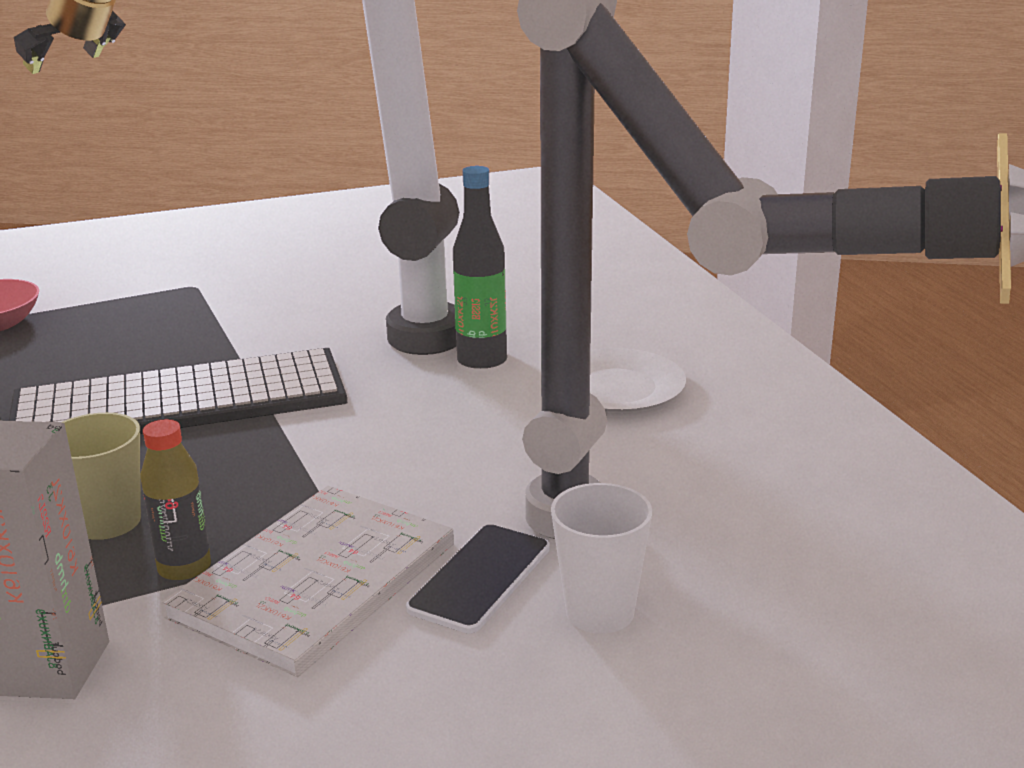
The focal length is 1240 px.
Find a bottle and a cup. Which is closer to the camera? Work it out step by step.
Bottle: pixel (479, 278), depth ≈ 140.5 cm
Cup: pixel (106, 471), depth ≈ 111.2 cm
Comparison: 111.2 < 140.5
Closer: cup
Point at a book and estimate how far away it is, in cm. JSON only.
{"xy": [309, 579], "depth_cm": 105.8}
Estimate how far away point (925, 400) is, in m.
3.242
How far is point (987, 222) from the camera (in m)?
0.844
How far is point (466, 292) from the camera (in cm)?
141.7
